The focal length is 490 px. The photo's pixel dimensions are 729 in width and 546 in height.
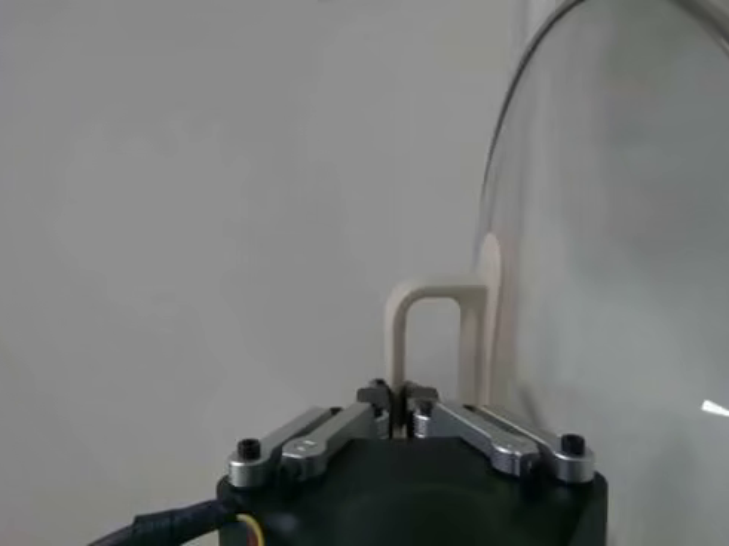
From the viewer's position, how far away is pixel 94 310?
0.579 metres

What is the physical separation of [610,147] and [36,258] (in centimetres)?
60.9

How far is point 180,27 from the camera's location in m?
0.556

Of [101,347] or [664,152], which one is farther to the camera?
[101,347]

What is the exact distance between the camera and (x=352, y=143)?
0.563 metres

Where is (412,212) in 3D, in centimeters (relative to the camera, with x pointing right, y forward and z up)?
(5.5, 57.0, 6.9)

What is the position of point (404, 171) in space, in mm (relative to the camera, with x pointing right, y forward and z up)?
(46, 565, 116)

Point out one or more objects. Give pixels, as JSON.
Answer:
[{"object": "round clear glass lid", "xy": [662, 224]}]

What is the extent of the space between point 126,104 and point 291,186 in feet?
0.690

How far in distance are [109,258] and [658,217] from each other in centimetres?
55.3

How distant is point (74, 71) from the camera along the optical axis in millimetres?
561

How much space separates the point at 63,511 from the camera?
1.986 feet

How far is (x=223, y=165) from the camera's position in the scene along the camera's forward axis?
1.854 ft

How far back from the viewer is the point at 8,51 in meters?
0.560

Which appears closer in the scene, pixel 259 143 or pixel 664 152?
pixel 664 152

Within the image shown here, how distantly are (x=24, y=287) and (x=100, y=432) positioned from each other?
19.6 centimetres

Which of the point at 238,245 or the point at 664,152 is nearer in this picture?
the point at 664,152

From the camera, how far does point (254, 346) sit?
23.12 inches
